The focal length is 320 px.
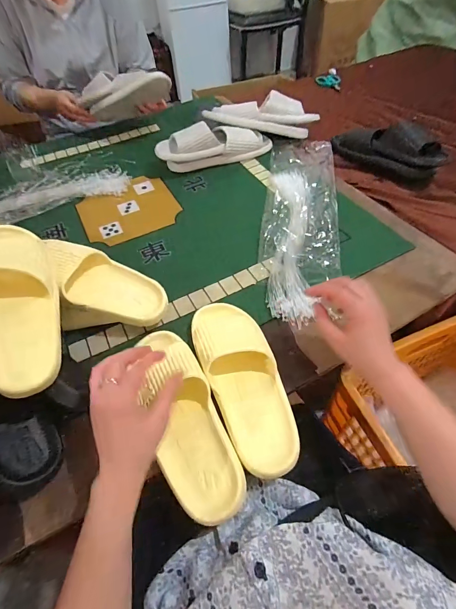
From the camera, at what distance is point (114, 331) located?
0.55m

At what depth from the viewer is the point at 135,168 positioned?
85.9 cm

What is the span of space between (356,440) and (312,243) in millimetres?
393

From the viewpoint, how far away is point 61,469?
41.1cm

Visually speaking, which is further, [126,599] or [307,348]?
[307,348]

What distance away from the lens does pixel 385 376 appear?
0.38 m

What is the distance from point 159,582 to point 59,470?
0.18 meters

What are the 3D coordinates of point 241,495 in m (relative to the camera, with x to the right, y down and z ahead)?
(0.015, 0.220, 0.373)

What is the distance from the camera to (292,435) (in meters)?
0.41

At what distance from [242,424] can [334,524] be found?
14.7cm

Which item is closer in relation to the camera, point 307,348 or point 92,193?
point 307,348

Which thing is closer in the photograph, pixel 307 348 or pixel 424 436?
pixel 424 436

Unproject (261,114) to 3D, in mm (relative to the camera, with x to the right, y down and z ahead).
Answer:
(89, -503, 857)

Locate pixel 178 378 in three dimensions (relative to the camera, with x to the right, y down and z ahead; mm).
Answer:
(-55, 82, 363)

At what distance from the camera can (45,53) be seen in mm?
1031

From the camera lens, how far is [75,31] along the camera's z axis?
100.8cm

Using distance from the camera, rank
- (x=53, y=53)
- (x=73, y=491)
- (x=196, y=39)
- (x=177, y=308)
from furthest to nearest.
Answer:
(x=196, y=39) → (x=53, y=53) → (x=177, y=308) → (x=73, y=491)

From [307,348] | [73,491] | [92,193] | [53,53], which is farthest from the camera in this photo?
[53,53]

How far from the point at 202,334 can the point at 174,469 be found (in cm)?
17.7

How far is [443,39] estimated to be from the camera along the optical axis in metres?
1.61

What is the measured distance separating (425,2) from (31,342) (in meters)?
2.20

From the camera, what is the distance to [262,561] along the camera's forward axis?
1.074 ft

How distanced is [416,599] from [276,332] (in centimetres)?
33.8
